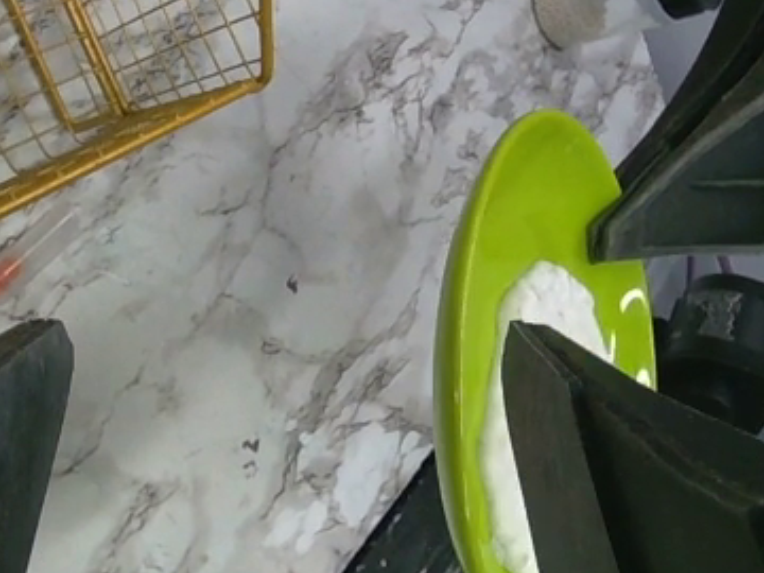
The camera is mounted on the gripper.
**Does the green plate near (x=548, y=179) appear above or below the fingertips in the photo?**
Above

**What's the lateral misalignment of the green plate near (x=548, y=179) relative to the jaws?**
Right: 7 centimetres

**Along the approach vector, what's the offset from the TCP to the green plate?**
About 8 centimetres

